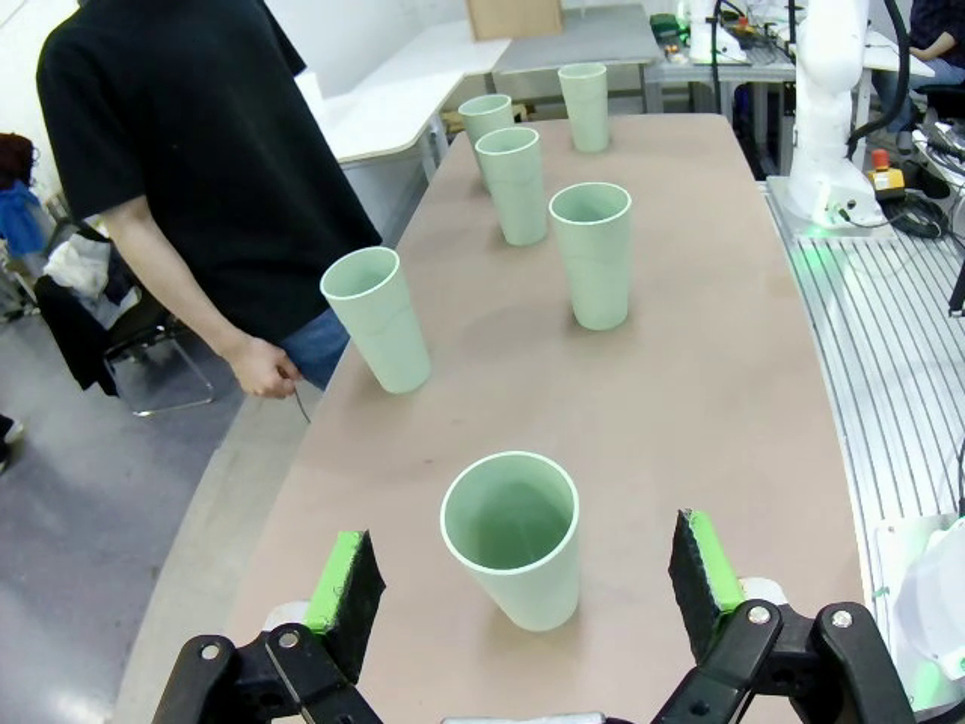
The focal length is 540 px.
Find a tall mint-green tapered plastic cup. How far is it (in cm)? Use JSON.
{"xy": [380, 302], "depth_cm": 54.0}
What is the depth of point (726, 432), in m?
0.524
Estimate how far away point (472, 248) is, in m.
0.838
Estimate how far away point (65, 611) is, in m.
1.556
